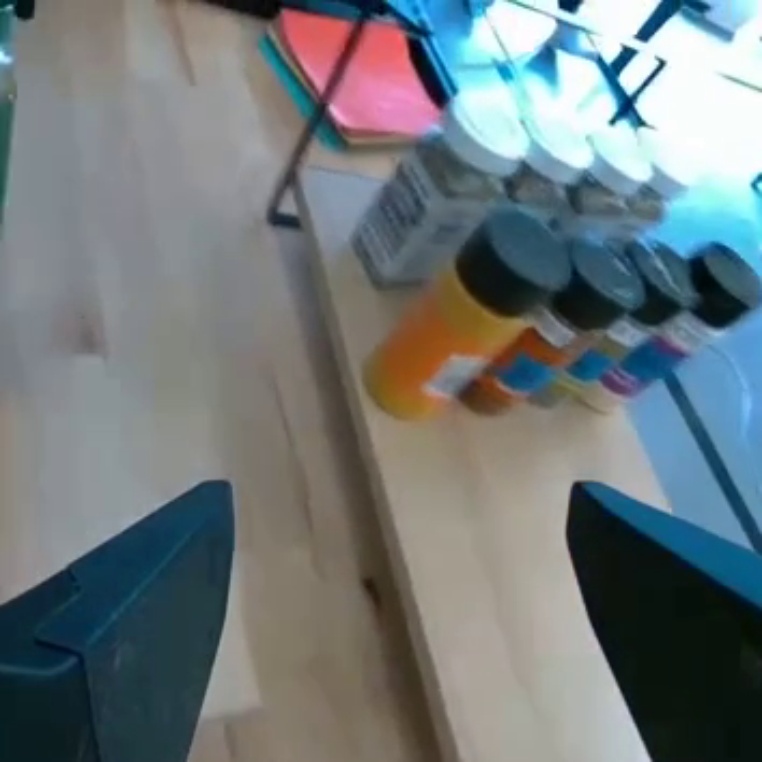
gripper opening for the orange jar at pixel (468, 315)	4 centimeters.
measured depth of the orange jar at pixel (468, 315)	30 centimeters.
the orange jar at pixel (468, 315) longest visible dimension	12 centimeters.
